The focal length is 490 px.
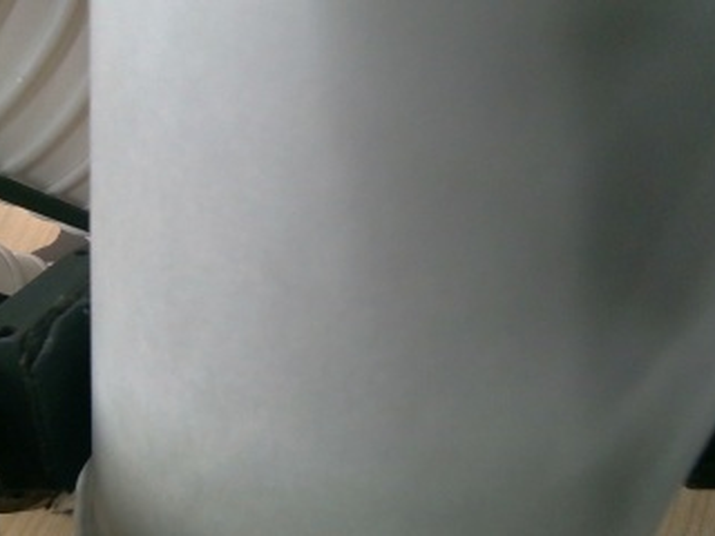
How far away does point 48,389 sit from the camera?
2.42 inches

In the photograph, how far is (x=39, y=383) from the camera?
0.06 metres

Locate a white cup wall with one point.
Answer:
(427, 269)

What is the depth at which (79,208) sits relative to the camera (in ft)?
0.49

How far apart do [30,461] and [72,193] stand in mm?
105

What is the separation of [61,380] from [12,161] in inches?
3.72

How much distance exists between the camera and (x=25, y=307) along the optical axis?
0.07 meters

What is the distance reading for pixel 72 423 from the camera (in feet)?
0.22

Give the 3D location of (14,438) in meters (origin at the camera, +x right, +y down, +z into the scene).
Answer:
(-0.046, 0.023, 0.062)

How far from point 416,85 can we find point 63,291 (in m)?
0.06

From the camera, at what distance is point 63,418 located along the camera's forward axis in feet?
0.21

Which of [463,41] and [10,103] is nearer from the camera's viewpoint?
[463,41]

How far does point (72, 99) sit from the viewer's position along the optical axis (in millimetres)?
125

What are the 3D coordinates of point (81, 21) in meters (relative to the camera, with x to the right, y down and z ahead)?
(-0.073, -0.065, 0.122)

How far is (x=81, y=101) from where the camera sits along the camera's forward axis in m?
0.13

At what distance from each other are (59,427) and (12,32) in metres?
0.10

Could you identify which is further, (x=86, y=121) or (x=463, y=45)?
(x=86, y=121)

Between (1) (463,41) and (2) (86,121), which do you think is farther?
(2) (86,121)
